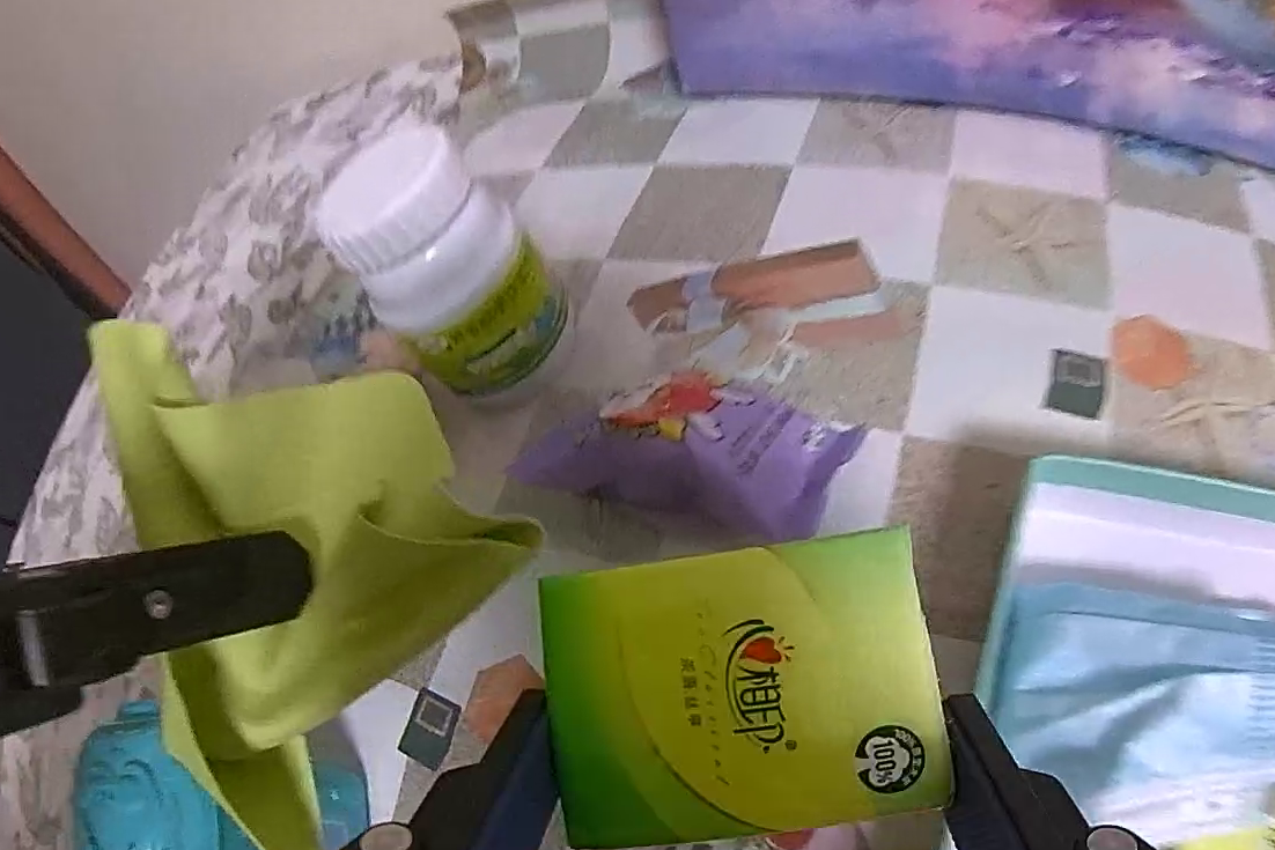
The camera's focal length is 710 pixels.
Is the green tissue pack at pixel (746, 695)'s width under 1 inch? no
